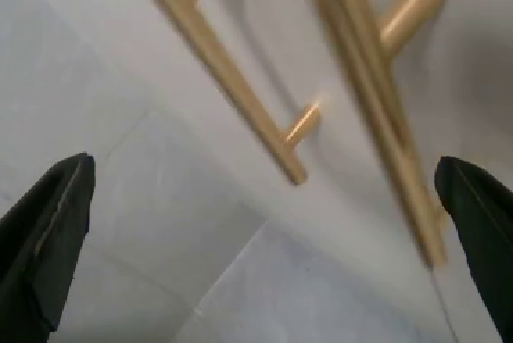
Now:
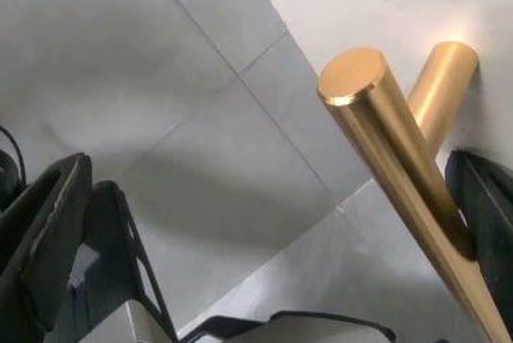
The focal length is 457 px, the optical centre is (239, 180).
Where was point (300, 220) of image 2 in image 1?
[154, 342]
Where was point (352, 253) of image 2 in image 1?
out of view
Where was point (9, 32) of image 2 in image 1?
out of view
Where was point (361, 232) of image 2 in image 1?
[217, 336]
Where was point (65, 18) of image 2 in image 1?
out of view
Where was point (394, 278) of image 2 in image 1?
out of view
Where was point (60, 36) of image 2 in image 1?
out of view
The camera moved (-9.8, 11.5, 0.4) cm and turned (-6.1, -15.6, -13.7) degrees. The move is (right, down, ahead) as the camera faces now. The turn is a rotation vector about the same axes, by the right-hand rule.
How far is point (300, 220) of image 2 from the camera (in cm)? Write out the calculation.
Match in image 1: (154, 342)
Lens distortion: small
With the camera's turn undone = (154, 342) rotated by (6.1, 15.6, 13.7) degrees = (251, 277)
Shift in y = 277 - 220 = 57 px
Pixels from centre = 277 - 180 = 97 px
Depth = (focal length × move down - pixels from centre × move ahead) / shift = (457 × 11.5 - 97 × 0.4) / 57 = (5255.5 - 38.8) / 57 = 5216.7 / 57 = 91.5 cm
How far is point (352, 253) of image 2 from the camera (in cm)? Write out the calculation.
Match in image 1: out of view, so can't triangulate
Depth ≈ 87.7 cm
